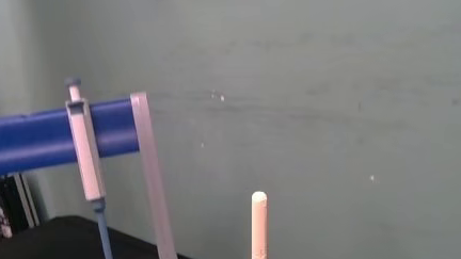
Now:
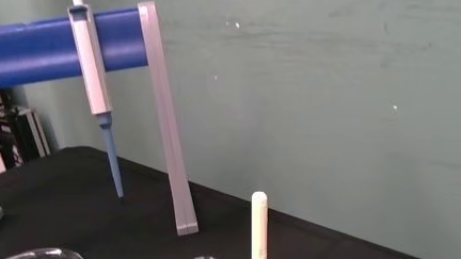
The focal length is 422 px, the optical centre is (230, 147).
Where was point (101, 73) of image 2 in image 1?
[96, 161]
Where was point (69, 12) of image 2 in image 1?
[67, 106]
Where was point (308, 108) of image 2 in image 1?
[291, 176]
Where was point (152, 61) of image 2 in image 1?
[143, 147]
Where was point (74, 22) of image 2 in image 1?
[71, 116]
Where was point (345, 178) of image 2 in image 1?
[328, 244]
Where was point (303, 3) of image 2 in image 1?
[283, 81]
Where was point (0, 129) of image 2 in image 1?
out of view
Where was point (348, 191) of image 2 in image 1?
[332, 256]
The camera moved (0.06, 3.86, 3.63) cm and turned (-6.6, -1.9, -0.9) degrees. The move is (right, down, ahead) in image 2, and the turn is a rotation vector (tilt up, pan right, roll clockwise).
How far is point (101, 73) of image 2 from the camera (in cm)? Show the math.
Same point in image 1: (96, 161)
Lens distortion: small
Without the rotation = (96, 161) rotated by (6.6, 1.9, 0.9) degrees = (111, 110)
Shift in y = 110 - 73 = 37 px
Pixels from centre = 110 - 147 = -37 px
Depth = (focal length · move down - pixels from centre · move ahead) / shift = (422 · 3.86 - (-37) · 3.63) / 37 = (1628.92 - (-134.31)) / 37 = 1763.23 / 37 = 47.7 cm
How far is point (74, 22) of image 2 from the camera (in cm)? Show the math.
Same point in image 1: (71, 116)
Lens distortion: small
Without the rotation = (71, 116) rotated by (6.6, 1.9, 0.9) degrees = (85, 65)
Shift in y = 65 - 22 = 43 px
Pixels from centre = 65 - 147 = -82 px
Depth = (focal length · move down - pixels from centre · move ahead) / shift = (422 · 3.86 - (-82) · 3.63) / 43 = (1628.92 - (-297.66)) / 43 = 1926.58 / 43 = 44.8 cm
